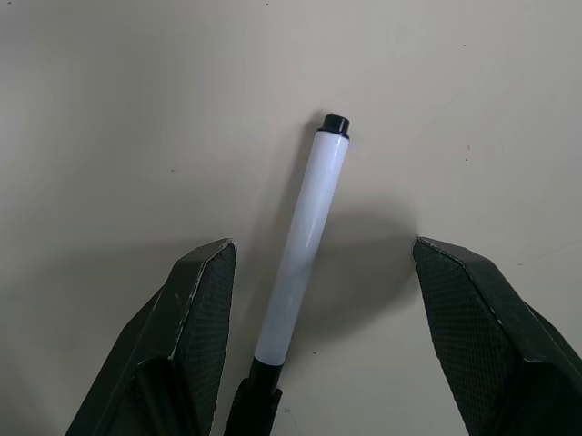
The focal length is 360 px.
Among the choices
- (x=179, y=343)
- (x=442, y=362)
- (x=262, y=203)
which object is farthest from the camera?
(x=262, y=203)

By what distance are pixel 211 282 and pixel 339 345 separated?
4.6cm

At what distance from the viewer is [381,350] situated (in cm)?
10.6

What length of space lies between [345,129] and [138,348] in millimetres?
72

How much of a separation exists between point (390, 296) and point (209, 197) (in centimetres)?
6.1

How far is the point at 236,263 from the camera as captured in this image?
109mm

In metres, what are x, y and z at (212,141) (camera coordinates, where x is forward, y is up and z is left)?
(0.109, 0.024, 0.024)

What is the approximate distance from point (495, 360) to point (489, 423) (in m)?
0.013

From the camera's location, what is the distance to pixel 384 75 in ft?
0.342

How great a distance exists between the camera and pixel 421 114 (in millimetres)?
104

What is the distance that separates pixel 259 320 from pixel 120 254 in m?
0.048

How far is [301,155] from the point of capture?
0.106m

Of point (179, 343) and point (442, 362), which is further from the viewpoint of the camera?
point (442, 362)

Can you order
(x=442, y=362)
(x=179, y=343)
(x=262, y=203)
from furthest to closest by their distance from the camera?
(x=262, y=203), (x=442, y=362), (x=179, y=343)

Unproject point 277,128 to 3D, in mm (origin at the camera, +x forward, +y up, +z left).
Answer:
(107, 27, 4)

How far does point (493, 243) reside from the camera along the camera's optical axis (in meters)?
0.102

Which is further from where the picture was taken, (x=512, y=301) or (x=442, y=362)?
(x=442, y=362)

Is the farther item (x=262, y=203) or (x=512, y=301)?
(x=262, y=203)

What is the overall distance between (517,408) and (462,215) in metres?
0.055

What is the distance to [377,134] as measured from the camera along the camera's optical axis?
0.343 feet

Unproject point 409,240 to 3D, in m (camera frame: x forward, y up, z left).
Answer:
(0.105, -0.006, -0.034)

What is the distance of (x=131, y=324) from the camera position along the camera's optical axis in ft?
0.217

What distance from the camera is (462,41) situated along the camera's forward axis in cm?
10.3
